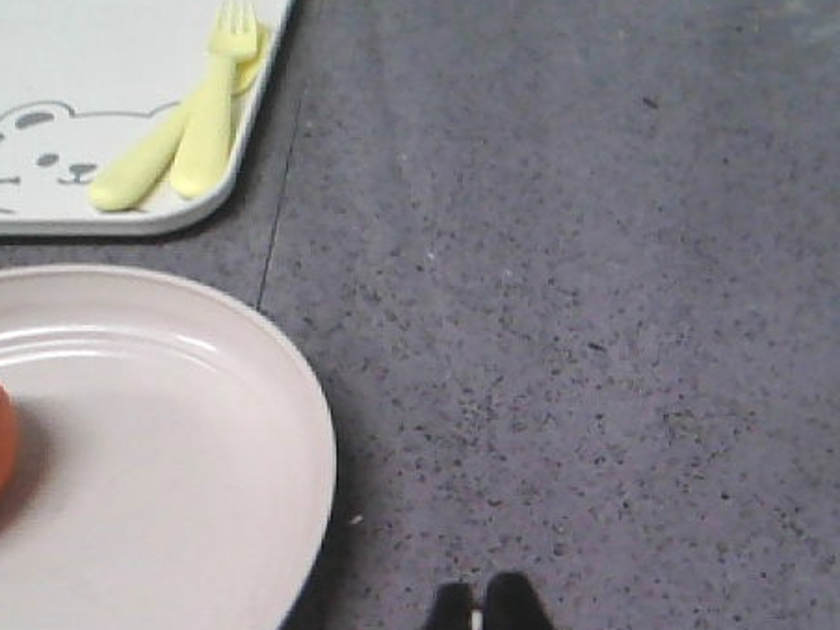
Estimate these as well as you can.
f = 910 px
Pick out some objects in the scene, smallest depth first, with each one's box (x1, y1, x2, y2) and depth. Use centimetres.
- yellow plastic spoon: [87, 24, 271, 212], 38.3 cm
- yellow plastic fork: [169, 2, 258, 199], 39.1 cm

